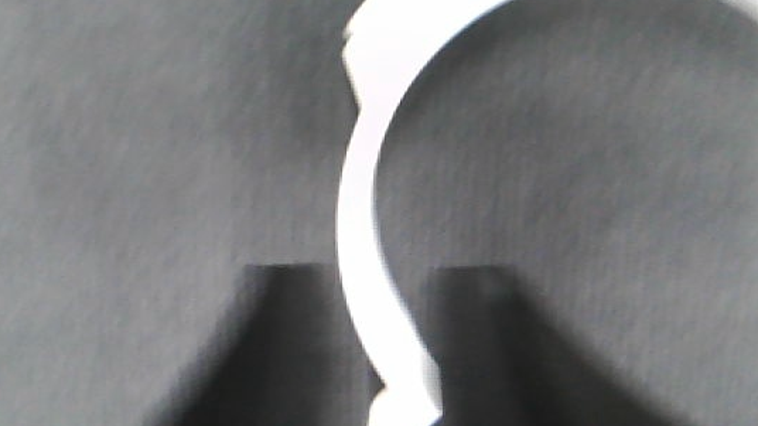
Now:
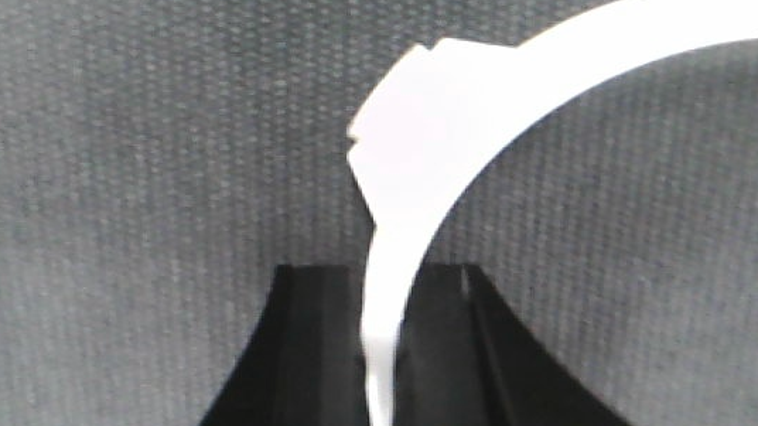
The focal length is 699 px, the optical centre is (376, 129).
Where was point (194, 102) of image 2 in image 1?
[242, 12]
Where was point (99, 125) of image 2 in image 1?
[172, 28]
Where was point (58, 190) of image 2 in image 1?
[138, 79]
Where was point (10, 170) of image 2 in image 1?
[104, 63]
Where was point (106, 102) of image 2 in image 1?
[179, 11]
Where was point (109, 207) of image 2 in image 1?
[175, 93]
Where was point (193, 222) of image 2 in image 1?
[237, 106]
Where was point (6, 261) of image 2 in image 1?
[94, 135]
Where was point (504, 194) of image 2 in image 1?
[473, 86]
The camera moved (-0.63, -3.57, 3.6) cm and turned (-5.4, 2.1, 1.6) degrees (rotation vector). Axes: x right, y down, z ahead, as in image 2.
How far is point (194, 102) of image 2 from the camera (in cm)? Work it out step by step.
Same point in image 1: (242, 12)
Lens distortion: small
Without the rotation = (242, 12) rotated by (5.4, -2.1, -1.6) degrees = (208, -54)
Parallax in y = -54 - 102 = -156 px
Pixels from centre = -54 - 129 = -183 px
Depth = (focal length * move down - pixels from centre * move ahead) / parallax = (699 * (-3.57) - (-183) * 3.6) / (-156) = (-2495.43 - (-658.8)) / (-156) = -1836.63 / (-156) = 11.8 cm
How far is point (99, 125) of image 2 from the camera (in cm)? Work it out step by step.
Same point in image 1: (172, 28)
Lens distortion: small
Without the rotation = (172, 28) rotated by (5.4, -2.1, -1.6) degrees = (136, -36)
Parallax in y = -36 - 125 = -161 px
Pixels from centre = -36 - 129 = -165 px
Depth = (focal length * move down - pixels from centre * move ahead) / parallax = (699 * (-3.57) - (-165) * 3.6) / (-161) = (-2495.43 - (-594)) / (-161) = -1901.43 / (-161) = 11.8 cm
